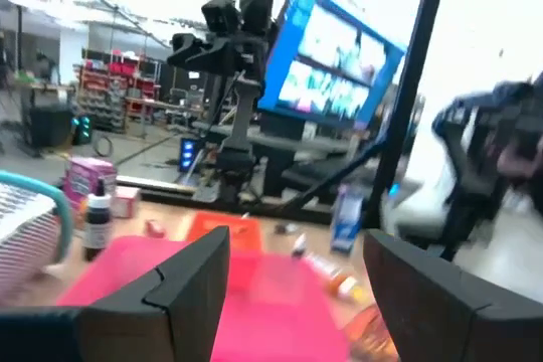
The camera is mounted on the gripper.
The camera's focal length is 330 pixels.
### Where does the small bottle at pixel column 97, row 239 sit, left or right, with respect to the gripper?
left

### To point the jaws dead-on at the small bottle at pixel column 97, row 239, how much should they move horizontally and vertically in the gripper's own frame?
Move the gripper 232mm to the left and 155mm down.

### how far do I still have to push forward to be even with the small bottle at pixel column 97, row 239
That'd be 271mm.

